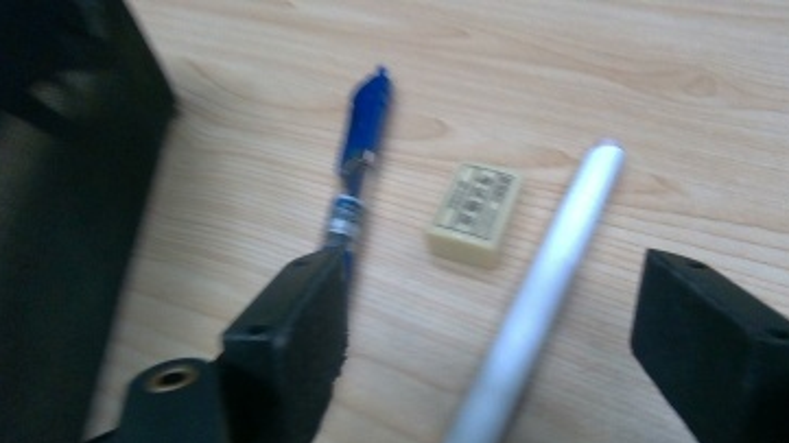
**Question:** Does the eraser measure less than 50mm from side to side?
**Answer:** yep

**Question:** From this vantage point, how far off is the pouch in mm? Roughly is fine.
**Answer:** 121mm

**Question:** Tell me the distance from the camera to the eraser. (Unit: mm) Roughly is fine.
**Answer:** 149mm

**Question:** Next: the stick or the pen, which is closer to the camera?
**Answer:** the stick

